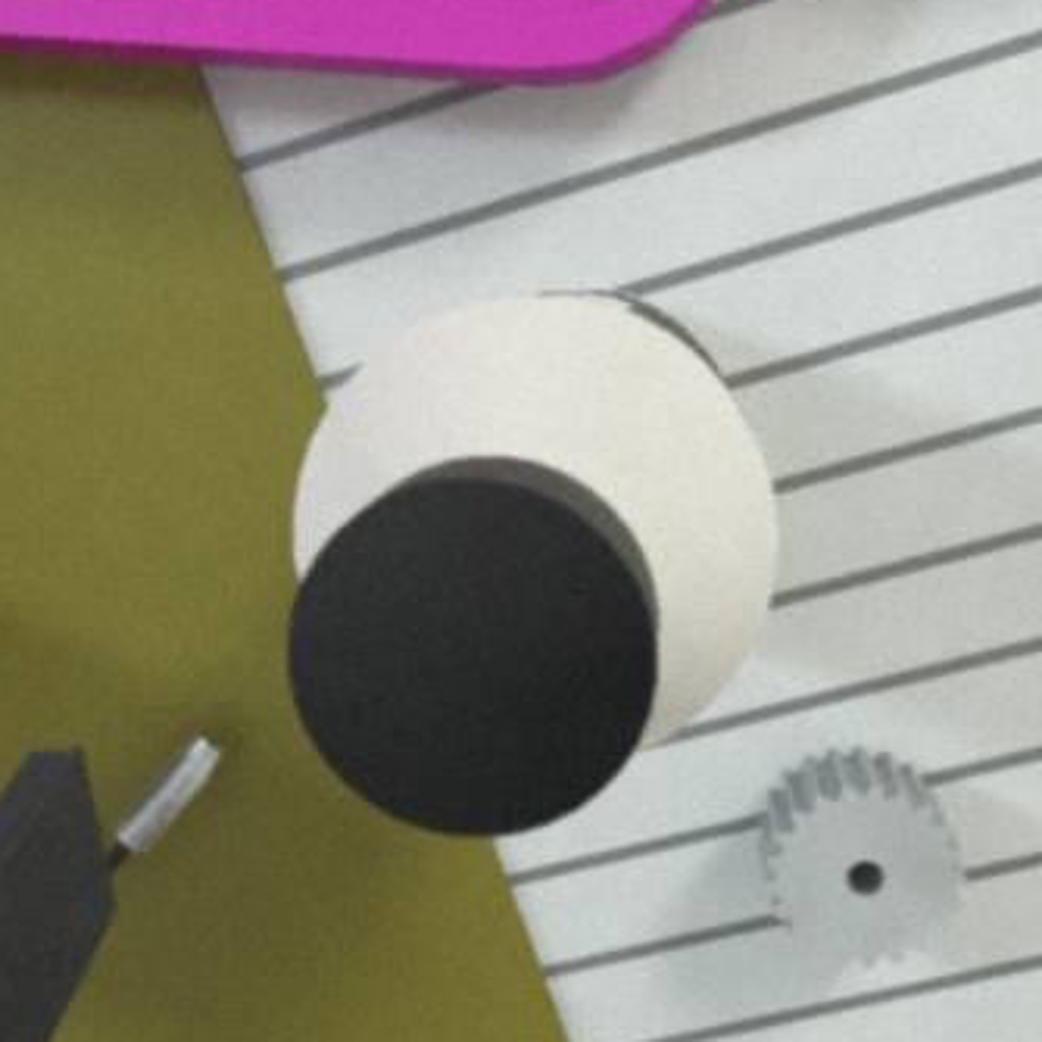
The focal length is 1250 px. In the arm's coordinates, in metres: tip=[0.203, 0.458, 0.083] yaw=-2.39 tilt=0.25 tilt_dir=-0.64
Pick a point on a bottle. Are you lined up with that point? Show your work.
Bottle: at (519, 572)
Going straight down, the gripper lands at: (624, 722)
Error right in the picture ~ -0.008 m
Error up in the picture ~ 0.022 m
Picture right, in the arm's axes = (cos(yaw), sin(yaw)) = (cos(-2.39), sin(-2.39)) = (-0.731, -0.683)
Picture up, in the arm's axes = (-sin(yaw), cos(yaw)) = (0.683, -0.731)
Move = error right * picture right + error up * picture up = -0.008 * (-0.731, -0.683) + 0.022 * (0.683, -0.731) = (0.021, -0.011) m
Target = tip + move = (0.203, 0.458) + (0.021, -0.011) = (0.224, 0.447) m
Length of the move = sqrt(0.021**2 + (-0.011)**2) = 0.024 m
Lined up (within 0.02 m)? 0.024 >= 0.02, so no
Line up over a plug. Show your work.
Plug: at (166, 797)
Going straight down, the gripper lands at: (624, 722)
Error right in the picture ~ -0.098 m
Error up in the picture ~ -0.060 m
Picture right, in the arm's axes = (cos(yaw), sin(yaw)) = (cos(-2.39), sin(-2.39)) = (-0.731, -0.683)
Picture up, in the arm's axes = (-sin(yaw), cos(yaw)) = (0.683, -0.731)
Move = error right * picture right + error up * picture up = -0.098 * (-0.731, -0.683) + (-0.060) * (0.683, -0.731) = (0.031, 0.111) m
Target = tip + move = (0.203, 0.458) + (0.031, 0.111) = (0.234, 0.569) m
Length of the move = sqrt(0.031**2 + 0.111**2) = 0.115 m
Already lined up (within 0.02 m)? 0.115 >= 0.02, so no
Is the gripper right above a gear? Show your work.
Gear: at (847, 828)
Going straight down, the gripper lands at: (624, 722)
Error right in the picture ~ 0.038 m
Error up in the picture ~ -0.057 m
Picture right, in the arm's axes = (cos(yaw), sin(yaw)) = (cos(-2.39), sin(-2.39)) = (-0.731, -0.683)
Picture up, in the arm's axes = (-sin(yaw), cos(yaw)) = (0.683, -0.731)
Move = error right * picture right + error up * picture up = 0.038 * (-0.731, -0.683) + (-0.057) * (0.683, -0.731) = (-0.067, 0.016) m
Target = tip + move = (0.203, 0.458) + (-0.067, 0.016) = (0.136, 0.474) m
Length of the move = sqrt((-0.067)**2 + 0.016**2) = 0.069 m
Lined up (within 0.02 m)? 0.069 >= 0.02, so no
